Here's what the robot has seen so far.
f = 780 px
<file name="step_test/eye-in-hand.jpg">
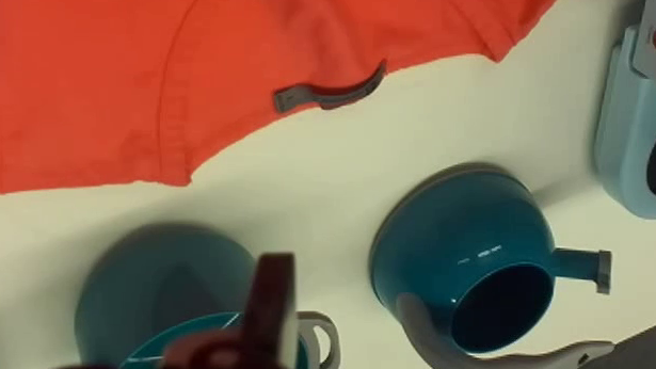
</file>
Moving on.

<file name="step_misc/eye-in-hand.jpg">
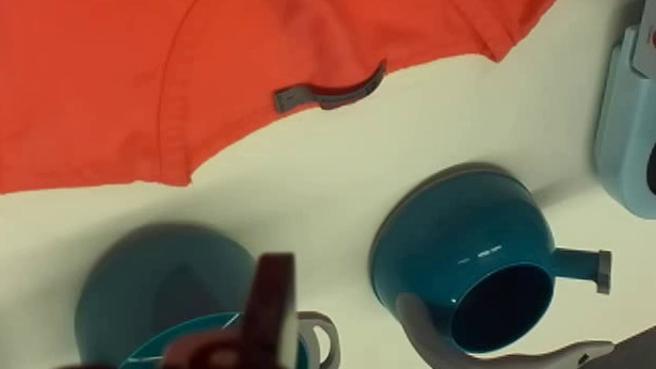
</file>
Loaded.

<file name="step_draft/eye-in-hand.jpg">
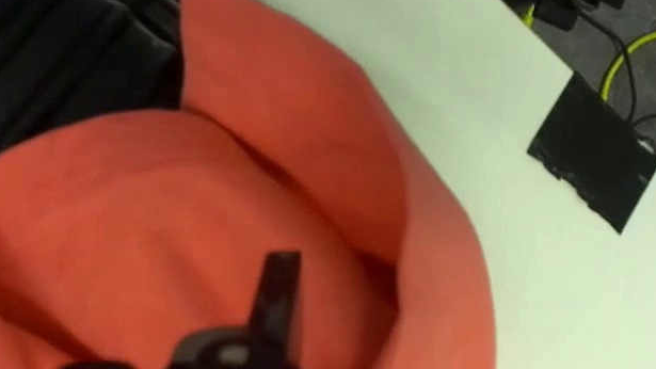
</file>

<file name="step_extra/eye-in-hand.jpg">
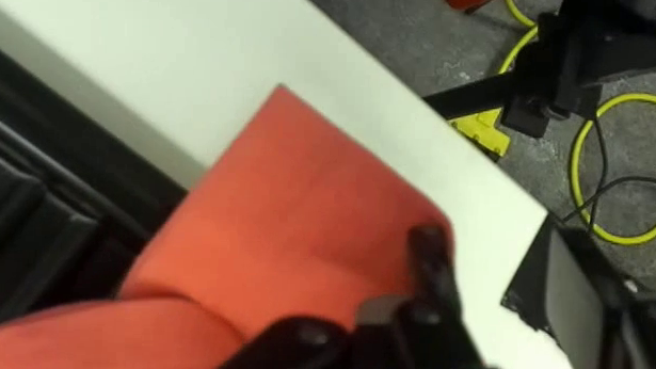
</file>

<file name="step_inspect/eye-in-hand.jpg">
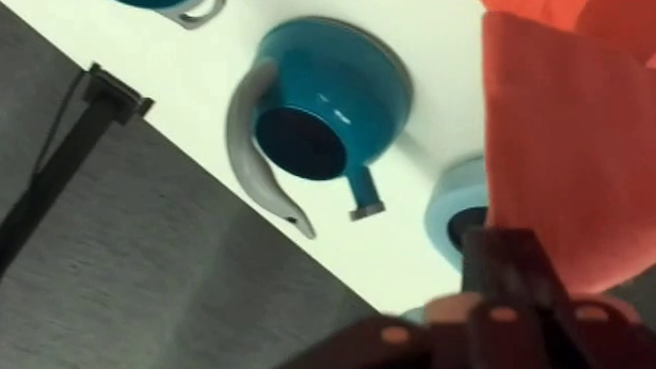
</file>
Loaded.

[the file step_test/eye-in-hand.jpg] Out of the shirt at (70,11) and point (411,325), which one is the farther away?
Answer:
point (411,325)
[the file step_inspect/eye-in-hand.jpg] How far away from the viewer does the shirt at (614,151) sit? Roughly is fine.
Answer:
7 in
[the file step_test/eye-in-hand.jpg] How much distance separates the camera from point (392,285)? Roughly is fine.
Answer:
20 in
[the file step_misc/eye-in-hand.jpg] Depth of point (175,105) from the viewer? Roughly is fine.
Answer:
16 in
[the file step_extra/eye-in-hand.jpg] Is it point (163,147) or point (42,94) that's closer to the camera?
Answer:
point (42,94)
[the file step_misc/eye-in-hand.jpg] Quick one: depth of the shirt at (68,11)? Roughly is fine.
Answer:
13 in
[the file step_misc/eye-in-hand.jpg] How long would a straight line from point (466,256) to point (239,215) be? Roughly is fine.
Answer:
5 in
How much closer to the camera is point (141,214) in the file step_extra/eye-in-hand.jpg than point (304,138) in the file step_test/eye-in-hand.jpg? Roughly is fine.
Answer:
11 in
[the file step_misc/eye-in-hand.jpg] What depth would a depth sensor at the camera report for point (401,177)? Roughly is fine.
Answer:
19 in
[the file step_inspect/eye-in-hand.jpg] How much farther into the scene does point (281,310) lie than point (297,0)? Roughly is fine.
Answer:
20 in
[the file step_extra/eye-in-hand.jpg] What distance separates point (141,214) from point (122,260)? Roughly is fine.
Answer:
1 in
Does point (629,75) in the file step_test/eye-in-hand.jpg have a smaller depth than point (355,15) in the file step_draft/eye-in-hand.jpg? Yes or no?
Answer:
no
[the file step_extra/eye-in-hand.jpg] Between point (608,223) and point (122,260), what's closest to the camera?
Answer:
point (122,260)
